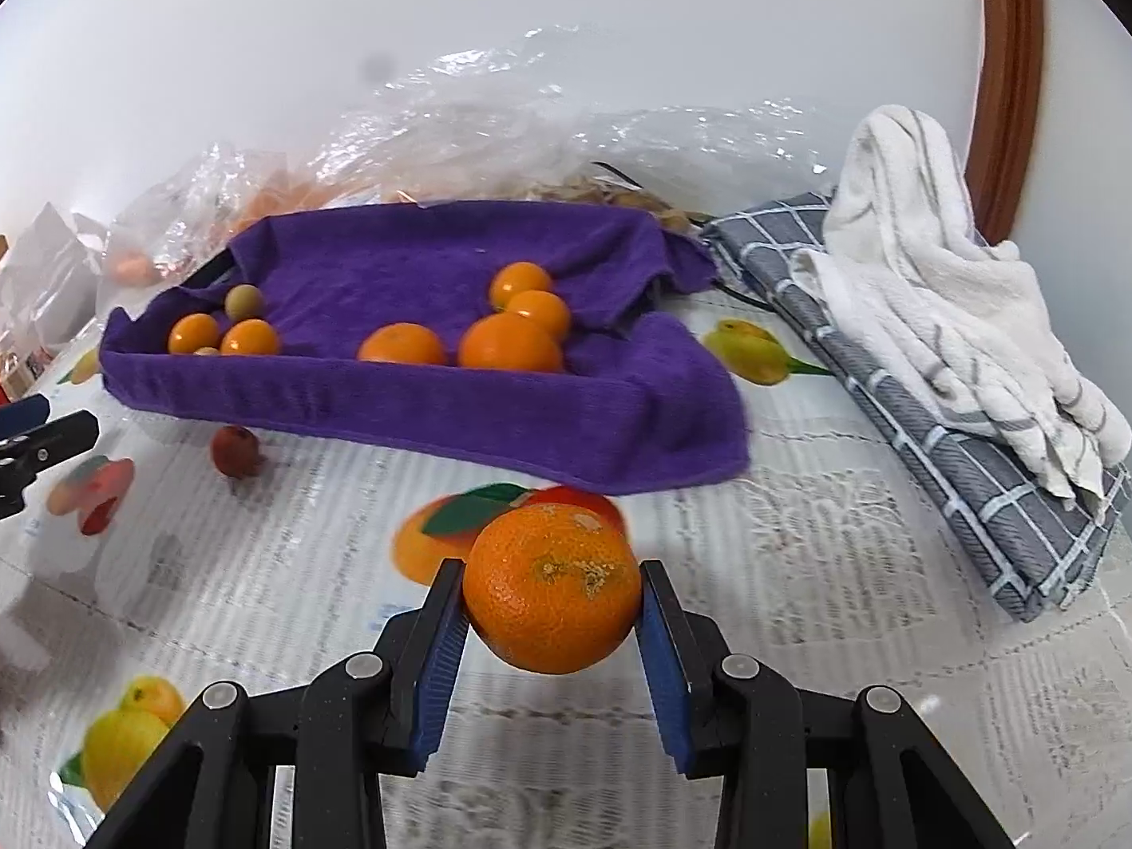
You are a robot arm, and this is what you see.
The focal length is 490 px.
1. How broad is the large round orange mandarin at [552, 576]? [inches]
1.5 inches.
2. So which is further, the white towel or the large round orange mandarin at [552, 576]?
The white towel.
